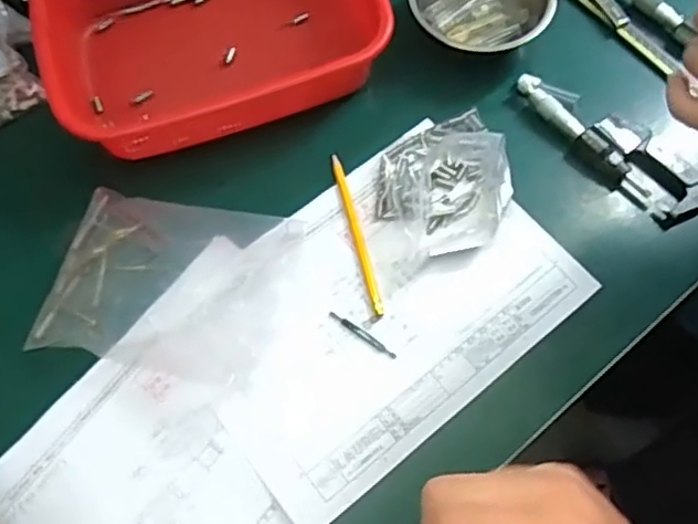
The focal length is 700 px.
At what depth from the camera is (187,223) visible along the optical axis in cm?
57.1

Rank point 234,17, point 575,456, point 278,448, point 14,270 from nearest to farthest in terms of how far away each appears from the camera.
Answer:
point 278,448 → point 14,270 → point 234,17 → point 575,456

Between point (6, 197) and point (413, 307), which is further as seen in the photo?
point (6, 197)

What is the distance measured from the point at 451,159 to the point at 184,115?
0.754ft

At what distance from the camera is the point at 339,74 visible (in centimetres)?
58.6

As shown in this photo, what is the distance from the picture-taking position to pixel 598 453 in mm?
1031

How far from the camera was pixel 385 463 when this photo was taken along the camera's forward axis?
50.6 cm

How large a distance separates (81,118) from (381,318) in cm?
28.8

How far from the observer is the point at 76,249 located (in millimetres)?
563

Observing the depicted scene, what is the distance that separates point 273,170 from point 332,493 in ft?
1.003

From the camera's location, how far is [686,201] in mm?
563

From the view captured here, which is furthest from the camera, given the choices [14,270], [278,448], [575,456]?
[575,456]

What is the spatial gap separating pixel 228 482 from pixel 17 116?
37.3 cm

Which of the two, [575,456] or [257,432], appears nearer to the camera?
[257,432]

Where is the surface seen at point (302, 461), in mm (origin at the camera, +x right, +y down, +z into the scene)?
(-34, 144, 509)

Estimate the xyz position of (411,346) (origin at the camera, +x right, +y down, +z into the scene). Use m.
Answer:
(0.048, 0.065, 0.540)

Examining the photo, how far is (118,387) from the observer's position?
20.90 inches

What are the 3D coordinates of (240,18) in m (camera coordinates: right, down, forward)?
(-0.101, -0.226, 0.639)

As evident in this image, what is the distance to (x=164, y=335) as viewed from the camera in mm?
540

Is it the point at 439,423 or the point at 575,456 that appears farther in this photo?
the point at 575,456

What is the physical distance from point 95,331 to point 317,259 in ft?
0.599

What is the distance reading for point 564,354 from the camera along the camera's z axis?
617mm

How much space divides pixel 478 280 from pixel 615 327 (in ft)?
0.448
